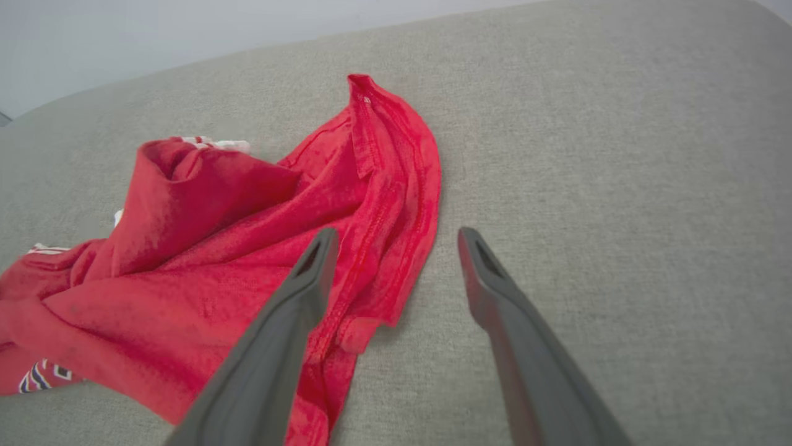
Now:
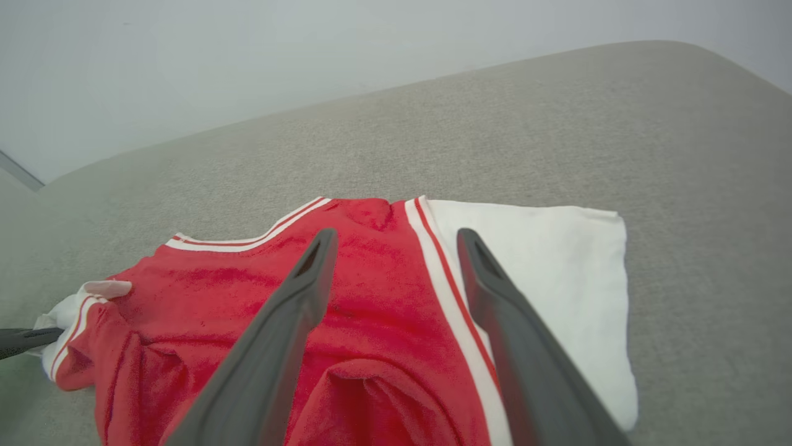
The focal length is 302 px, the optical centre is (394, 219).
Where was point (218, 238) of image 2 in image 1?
hidden
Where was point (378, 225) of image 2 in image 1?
moved
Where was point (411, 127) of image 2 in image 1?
[411, 89]
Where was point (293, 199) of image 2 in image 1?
hidden
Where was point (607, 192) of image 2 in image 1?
[632, 203]
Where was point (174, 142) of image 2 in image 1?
[137, 82]
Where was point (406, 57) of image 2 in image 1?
out of view
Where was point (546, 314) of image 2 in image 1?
hidden
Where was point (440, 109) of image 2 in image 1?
[446, 67]
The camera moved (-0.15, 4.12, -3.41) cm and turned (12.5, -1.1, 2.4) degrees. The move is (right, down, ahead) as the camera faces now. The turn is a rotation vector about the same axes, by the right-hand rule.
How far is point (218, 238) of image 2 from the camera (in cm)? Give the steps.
In image 1: hidden, so can't triangulate
Estimated depth: about 26.0 cm
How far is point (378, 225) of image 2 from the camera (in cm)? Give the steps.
In image 1: it moved, so can't triangulate
Estimated depth: about 20.5 cm
